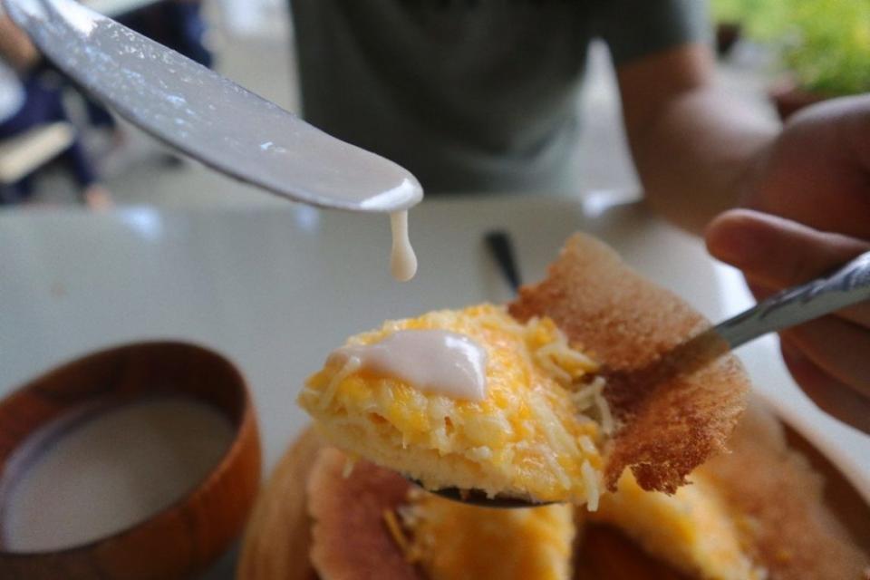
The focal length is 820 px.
Q: Depth to the white sauce on food seen at x=427, y=362, please.
A. 3.9 inches
B. 2.5 inches
C. 9.5 inches
D. 6.1 inches
A: D. 6.1 inches
Q: Measure longest side of the white sauce on food seen at x=427, y=362.
A. 2.3 inches
B. 0.6 inches
C. 0.3 inches
D. 1.1 inches
A: D. 1.1 inches
Q: What's the real length of the cream droplet, longest dimension?
A: 0.5 inches
Q: Depth to the cream droplet, please.
A. 13.0 inches
B. 8.6 inches
C. 3.7 inches
D. 5.7 inches
A: D. 5.7 inches
